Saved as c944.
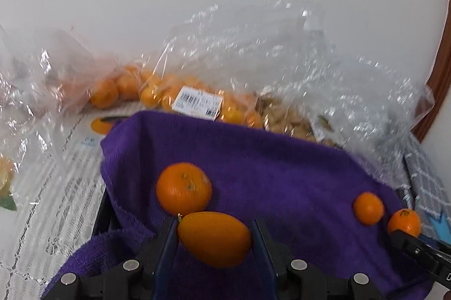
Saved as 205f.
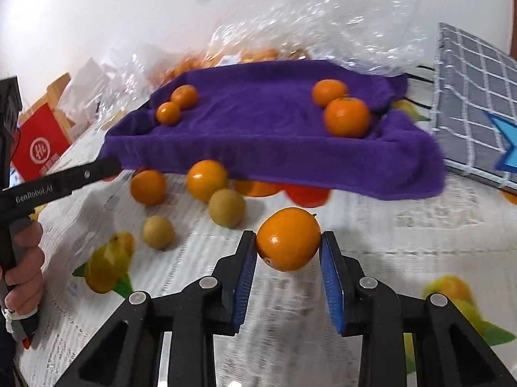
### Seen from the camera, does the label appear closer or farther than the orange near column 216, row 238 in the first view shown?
Farther

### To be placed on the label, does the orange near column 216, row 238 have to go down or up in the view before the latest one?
Up

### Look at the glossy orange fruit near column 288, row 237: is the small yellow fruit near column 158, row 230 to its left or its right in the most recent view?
Left

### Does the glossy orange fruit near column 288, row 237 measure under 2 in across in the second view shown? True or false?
True

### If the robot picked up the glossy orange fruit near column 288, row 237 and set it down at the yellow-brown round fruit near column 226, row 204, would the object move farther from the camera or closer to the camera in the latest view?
Farther

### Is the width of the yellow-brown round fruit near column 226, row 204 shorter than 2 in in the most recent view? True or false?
True

